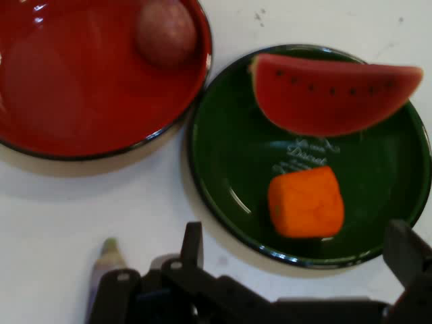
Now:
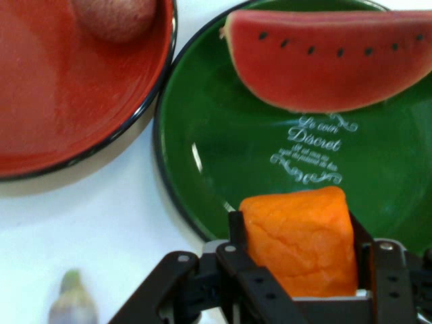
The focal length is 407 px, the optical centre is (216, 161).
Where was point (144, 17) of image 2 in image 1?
[187, 50]
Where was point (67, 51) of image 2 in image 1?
[121, 70]
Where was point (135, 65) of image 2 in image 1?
[174, 87]
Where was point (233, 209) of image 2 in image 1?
[241, 202]
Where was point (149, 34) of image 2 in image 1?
[188, 65]
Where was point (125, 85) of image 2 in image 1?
[165, 100]
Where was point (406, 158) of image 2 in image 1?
[374, 176]
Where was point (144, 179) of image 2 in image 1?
[173, 172]
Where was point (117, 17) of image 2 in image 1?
[168, 49]
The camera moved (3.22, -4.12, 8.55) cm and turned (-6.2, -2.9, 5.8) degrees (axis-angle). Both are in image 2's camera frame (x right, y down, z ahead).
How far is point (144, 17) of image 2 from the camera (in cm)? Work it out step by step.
Match in image 1: (187, 50)
Lens distortion: small
Corrected for the turn = (187, 50) rotated by (6.2, 2.9, -5.8) degrees = (193, 4)
Disparity in x = 193 − 144 = 49 px
Pixels from centre = 193 − 216 = -23 px
Depth = (focal length × move right − pixels from centre × move ahead) ÷ disparity = (407 × 3.22 − (-23) × 8.55) ÷ 49 = (1310.54 − (-196.65)) ÷ 49 = 1507.19 ÷ 49 = 30.8 cm
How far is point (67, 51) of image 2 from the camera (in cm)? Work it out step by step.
Match in image 1: (121, 70)
Lens distortion: small
Corrected for the turn = (121, 70) rotated by (6.2, 2.9, -5.8) degrees = (129, 33)
Disparity in x = 129 − 67 = 62 px
Pixels from centre = 129 − 216 = -87 px
Depth = (focal length × move right − pixels from centre × move ahead) ÷ disparity = (407 × 3.22 − (-87) × 8.55) ÷ 62 = (1310.54 − (-743.85)) ÷ 62 = 2054.39 ÷ 62 = 33.1 cm
